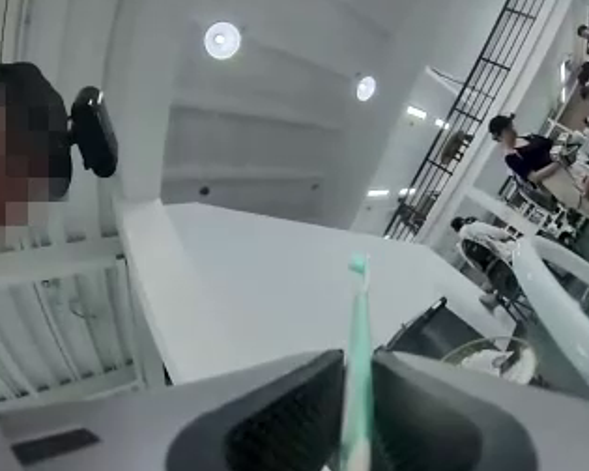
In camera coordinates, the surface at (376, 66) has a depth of 228.3 in.
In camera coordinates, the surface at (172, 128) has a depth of 197.3 in.
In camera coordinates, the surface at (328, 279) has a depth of 111.3 in.
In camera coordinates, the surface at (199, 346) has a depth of 39.8 in.
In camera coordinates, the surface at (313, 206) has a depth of 319.5 in.
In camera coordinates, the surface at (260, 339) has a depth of 79.5 in.
